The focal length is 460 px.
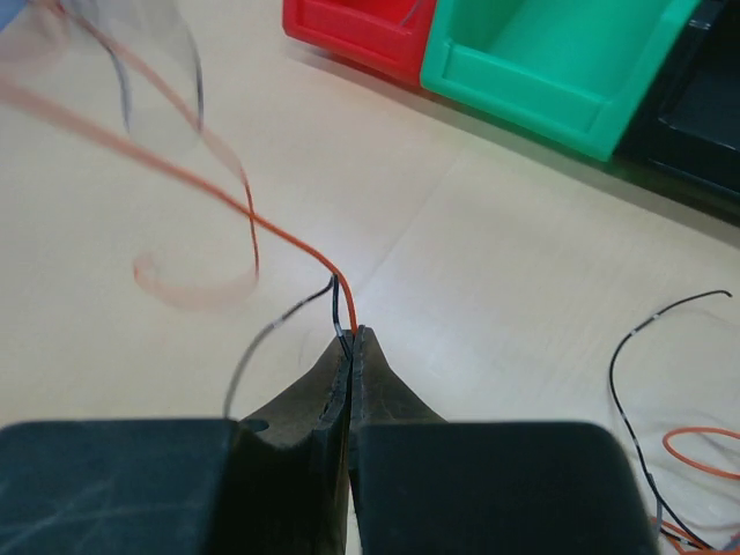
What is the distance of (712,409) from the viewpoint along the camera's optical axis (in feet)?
0.697

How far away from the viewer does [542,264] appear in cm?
25.5

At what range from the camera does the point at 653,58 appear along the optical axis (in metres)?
0.207

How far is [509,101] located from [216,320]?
0.221 m

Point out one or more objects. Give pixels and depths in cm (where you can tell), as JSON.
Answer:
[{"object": "dark strand", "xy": [335, 298]}, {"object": "red bin", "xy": [360, 28], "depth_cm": 29.2}, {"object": "orange-red wire", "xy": [232, 202]}]

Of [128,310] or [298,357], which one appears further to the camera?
[128,310]

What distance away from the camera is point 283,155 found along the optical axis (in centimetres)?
32.5

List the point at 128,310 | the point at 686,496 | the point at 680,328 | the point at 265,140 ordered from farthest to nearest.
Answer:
1. the point at 265,140
2. the point at 128,310
3. the point at 680,328
4. the point at 686,496

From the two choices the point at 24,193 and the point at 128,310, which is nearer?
the point at 128,310

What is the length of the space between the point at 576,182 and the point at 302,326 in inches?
7.23

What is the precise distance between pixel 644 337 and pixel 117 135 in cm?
40.6

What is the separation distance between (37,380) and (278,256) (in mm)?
190

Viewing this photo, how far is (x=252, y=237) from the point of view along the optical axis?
308 millimetres

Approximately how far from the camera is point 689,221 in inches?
9.60

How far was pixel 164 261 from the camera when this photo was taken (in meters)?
0.319

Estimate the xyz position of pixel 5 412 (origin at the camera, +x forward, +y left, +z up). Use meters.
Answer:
(0.308, 0.250, -0.090)

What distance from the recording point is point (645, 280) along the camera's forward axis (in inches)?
9.41

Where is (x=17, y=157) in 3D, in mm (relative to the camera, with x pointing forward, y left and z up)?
(396, 311, 108)
